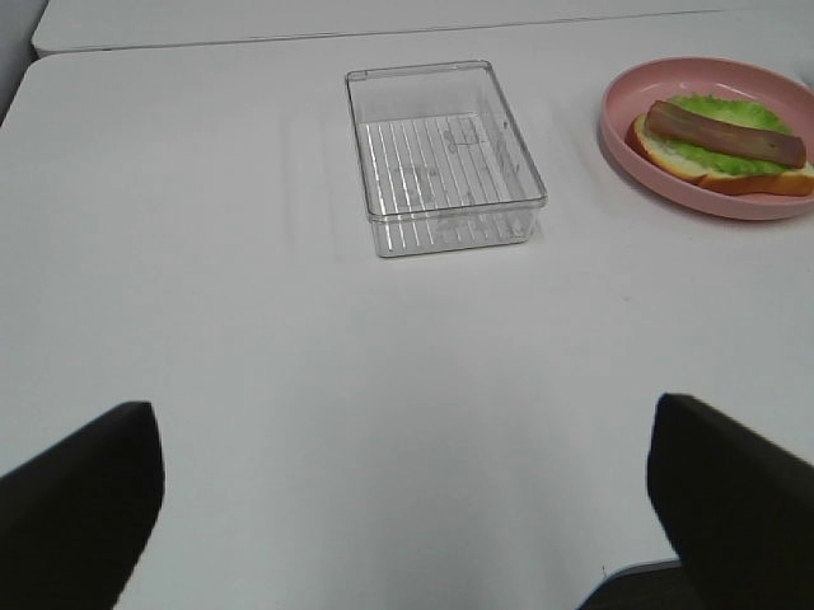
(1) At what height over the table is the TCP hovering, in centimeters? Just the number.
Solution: 24.3
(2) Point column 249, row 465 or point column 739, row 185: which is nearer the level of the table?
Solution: point column 249, row 465
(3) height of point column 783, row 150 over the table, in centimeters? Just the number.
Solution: 3.5
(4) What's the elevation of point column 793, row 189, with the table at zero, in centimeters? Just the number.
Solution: 1.7
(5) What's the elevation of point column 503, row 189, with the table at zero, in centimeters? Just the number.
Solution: 0.0
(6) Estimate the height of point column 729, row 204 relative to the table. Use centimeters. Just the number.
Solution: 2.3
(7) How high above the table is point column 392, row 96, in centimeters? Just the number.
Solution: 2.4
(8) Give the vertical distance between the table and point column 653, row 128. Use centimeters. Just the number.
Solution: 3.5
